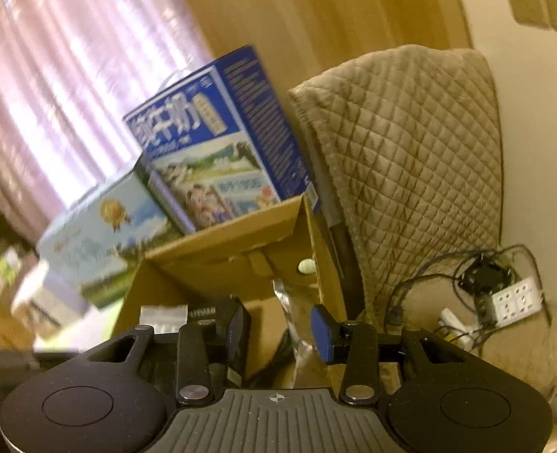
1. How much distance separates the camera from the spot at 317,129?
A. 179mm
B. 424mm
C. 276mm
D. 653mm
B
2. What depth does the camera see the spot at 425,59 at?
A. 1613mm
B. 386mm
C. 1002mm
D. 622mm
B
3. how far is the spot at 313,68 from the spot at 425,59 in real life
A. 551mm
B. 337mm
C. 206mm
C
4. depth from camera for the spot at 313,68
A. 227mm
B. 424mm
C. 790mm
B
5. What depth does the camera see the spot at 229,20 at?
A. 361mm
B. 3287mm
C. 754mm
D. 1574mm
A
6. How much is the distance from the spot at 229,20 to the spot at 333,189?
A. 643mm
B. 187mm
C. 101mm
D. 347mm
D
